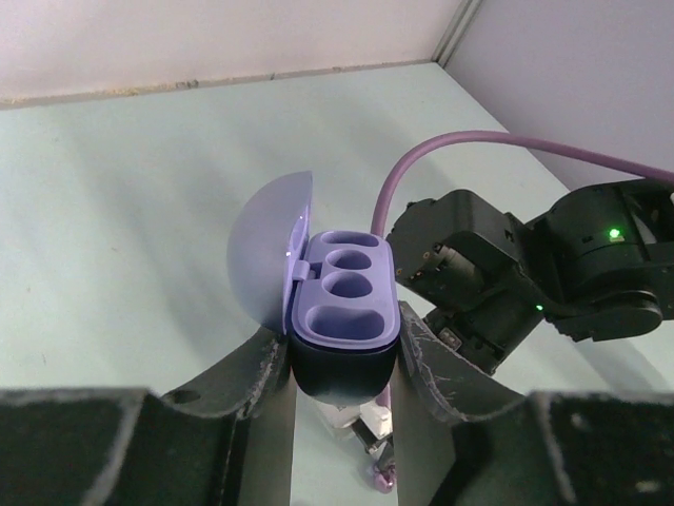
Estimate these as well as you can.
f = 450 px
The nearer to the camera, of the spot at pixel [231, 381] and the purple case at [347, 317], is the spot at pixel [231, 381].
A string stretched from the purple case at [347, 317] to the spot at pixel [231, 381] would measure 3.6 cm.
In terms of distance to the camera, between the spot at pixel [265, 217] and the spot at pixel [319, 157] the larger belongs to the spot at pixel [319, 157].
